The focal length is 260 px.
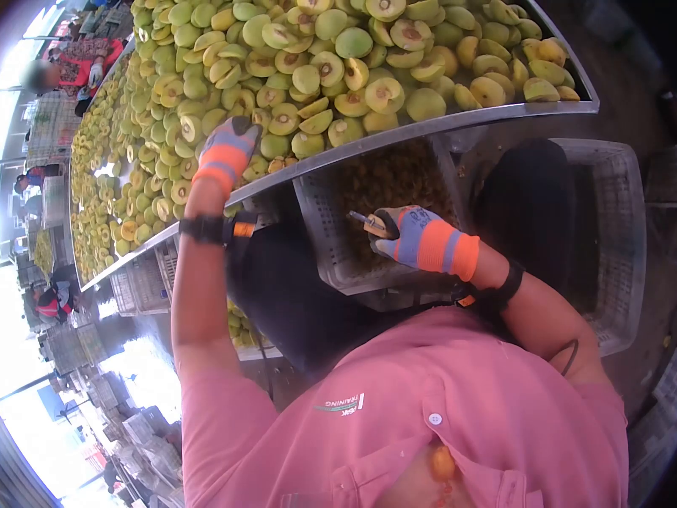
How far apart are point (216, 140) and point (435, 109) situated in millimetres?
318

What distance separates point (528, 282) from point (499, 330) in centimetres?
9.5

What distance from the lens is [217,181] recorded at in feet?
0.96

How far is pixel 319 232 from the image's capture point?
2.084ft

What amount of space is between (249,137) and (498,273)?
36.3cm

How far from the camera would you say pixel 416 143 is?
2.257 feet

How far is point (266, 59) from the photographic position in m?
0.36

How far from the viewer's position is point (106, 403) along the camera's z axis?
8.845ft

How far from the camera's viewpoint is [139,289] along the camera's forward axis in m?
1.05

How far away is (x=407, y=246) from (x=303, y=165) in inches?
8.32

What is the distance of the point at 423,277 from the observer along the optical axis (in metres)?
0.56

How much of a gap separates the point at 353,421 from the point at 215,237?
10.39 inches

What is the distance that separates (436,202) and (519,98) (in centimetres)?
45.4

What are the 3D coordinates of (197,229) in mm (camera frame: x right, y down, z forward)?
(-172, -32, 285)

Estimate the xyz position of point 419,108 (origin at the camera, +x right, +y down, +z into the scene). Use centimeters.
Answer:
(12.2, -21.5, 32.8)

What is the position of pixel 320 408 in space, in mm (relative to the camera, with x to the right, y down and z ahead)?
(-15, 149, 219)

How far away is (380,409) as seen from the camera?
197 mm

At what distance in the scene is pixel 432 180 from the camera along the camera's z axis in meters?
0.71
